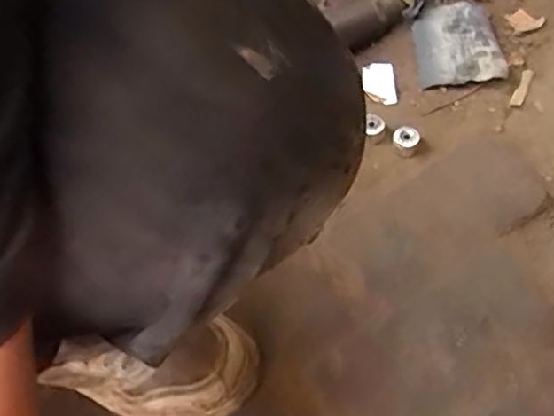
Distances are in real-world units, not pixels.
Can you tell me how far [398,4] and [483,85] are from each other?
0.174 m

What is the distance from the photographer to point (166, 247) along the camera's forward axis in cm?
26.6

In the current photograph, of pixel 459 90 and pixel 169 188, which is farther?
pixel 459 90

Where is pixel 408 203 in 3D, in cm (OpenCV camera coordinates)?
(14.3, -0.5, 70.0)

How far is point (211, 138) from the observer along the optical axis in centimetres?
24.5

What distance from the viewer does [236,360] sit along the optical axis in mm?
587

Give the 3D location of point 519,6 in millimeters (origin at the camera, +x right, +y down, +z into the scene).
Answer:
(344, -285, 864)

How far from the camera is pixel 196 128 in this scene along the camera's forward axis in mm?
243

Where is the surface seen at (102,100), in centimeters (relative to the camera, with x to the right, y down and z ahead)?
(-6.2, -3.9, 24.2)

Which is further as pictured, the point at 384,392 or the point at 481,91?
the point at 481,91

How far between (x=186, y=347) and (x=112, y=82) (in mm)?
389

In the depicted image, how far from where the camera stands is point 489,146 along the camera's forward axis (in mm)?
737

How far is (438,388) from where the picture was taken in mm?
588

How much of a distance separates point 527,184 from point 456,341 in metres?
0.209

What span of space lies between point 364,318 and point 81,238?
41.0 cm

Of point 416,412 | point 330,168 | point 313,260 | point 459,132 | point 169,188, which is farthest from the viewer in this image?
point 459,132

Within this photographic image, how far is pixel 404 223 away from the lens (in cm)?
69.2

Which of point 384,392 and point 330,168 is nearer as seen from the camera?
point 330,168

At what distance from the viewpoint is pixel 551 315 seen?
2.015 feet

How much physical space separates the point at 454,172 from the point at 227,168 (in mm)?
507

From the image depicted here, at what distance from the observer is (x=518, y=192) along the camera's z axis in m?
0.687

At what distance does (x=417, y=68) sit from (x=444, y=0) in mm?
142

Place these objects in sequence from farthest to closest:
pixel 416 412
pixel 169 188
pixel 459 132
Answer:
pixel 459 132, pixel 416 412, pixel 169 188
